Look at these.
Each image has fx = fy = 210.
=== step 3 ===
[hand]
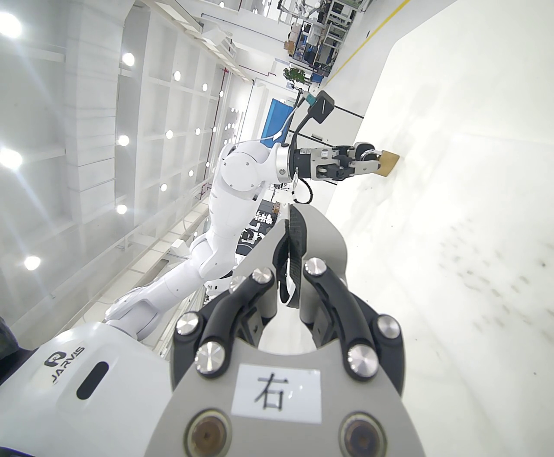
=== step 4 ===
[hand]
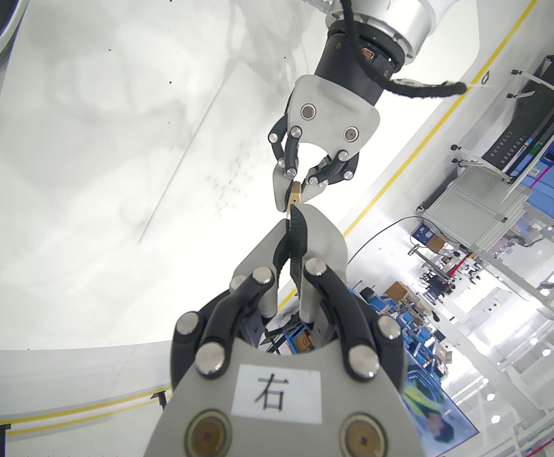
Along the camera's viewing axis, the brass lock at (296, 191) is eighteen centimetres out.
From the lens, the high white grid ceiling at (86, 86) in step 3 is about two hundred fifty-nine centimetres away.
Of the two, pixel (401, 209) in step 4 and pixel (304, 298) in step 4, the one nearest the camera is pixel (304, 298) in step 4.
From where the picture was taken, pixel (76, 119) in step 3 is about two hundred sixty-two centimetres away.
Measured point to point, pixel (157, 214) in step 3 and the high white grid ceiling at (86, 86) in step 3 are three hundred centimetres apart.
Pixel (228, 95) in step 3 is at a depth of six hundred twenty-one centimetres.
